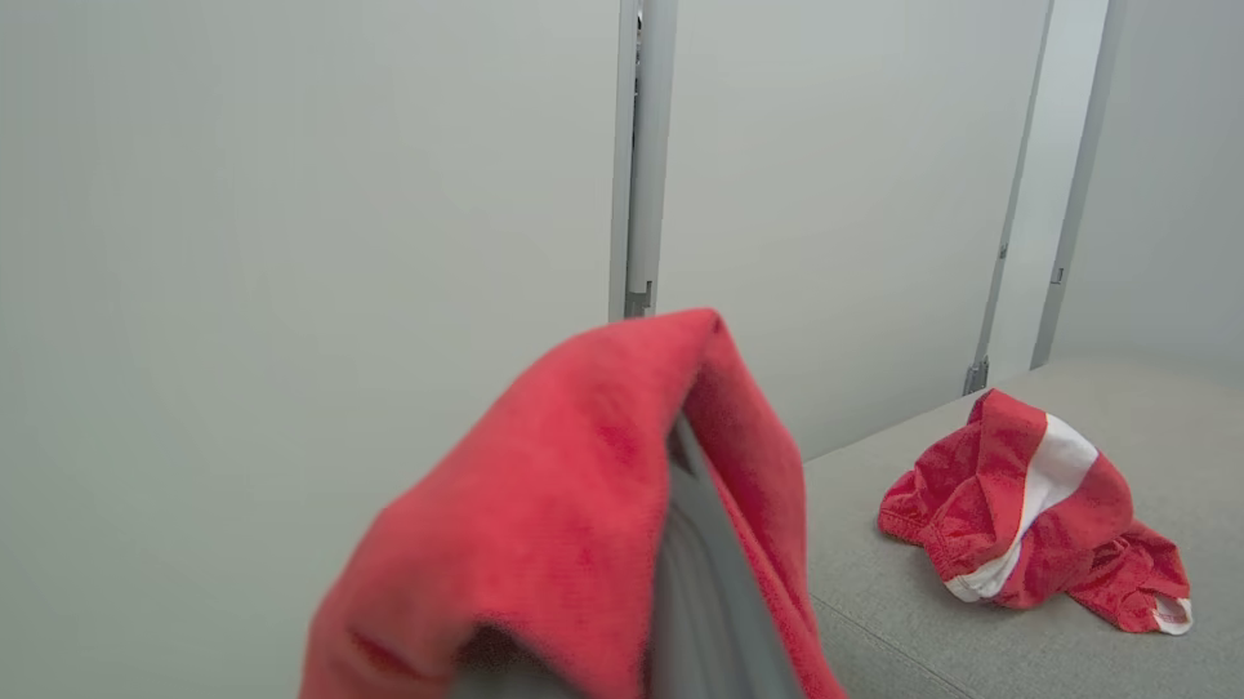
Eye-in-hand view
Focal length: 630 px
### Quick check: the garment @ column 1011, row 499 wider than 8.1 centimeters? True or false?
True

